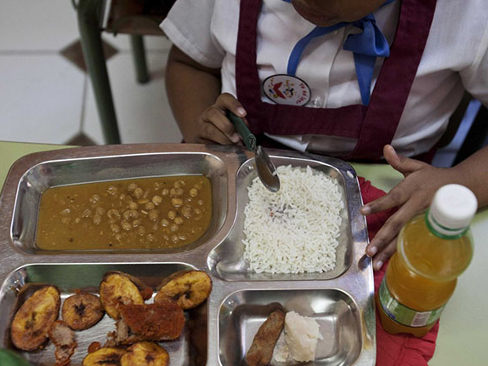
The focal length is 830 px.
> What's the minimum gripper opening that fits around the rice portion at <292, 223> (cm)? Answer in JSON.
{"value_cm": 9.8}
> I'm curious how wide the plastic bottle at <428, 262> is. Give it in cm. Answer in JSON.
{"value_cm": 5.3}
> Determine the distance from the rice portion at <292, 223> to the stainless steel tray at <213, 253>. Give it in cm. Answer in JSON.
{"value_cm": 8.5}
